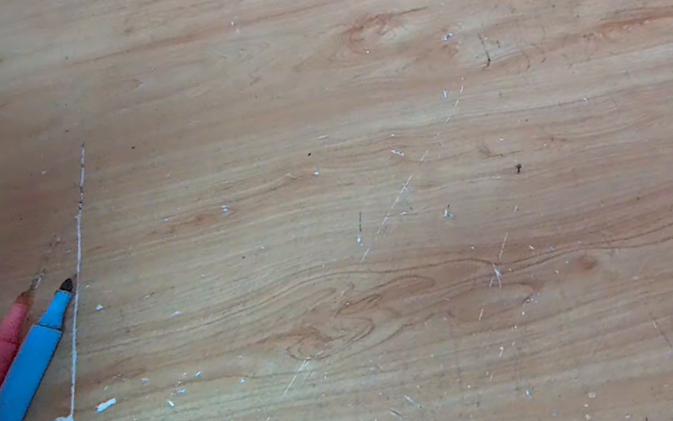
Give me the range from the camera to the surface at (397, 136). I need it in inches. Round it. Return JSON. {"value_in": 13}
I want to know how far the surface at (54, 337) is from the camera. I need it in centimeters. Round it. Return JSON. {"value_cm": 35}
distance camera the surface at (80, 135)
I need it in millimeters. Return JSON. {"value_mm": 419}
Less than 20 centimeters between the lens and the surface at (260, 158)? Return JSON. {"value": false}
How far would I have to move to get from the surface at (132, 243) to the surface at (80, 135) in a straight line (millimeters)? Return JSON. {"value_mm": 99}
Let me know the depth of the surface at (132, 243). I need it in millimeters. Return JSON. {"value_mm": 366}
